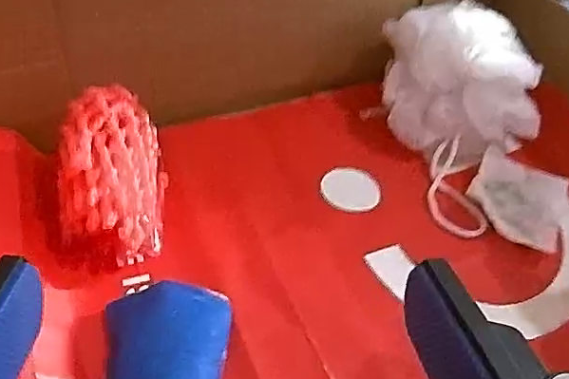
The small white pouch at x=516, y=204: which way does the red netted sponge at x=112, y=185 have to move to get there, right or left?
Answer:
right
Does the width of the red netted sponge at x=112, y=185 exceed 0.04 metres? (yes/no)
Answer:
yes
which direction does the blue cloth roll at x=164, y=375 need to be dragged to reach the small white pouch at x=516, y=204, right or left?
Answer:
right
The blue cloth roll at x=164, y=375 is the goal: which vertical direction on screen gets the small white pouch at x=516, y=204 there?
Answer:
down
Relative to the photo, should the blue cloth roll at x=164, y=375 be pushed down or up so it arrives at the red netted sponge at x=112, y=185?
Answer:
up
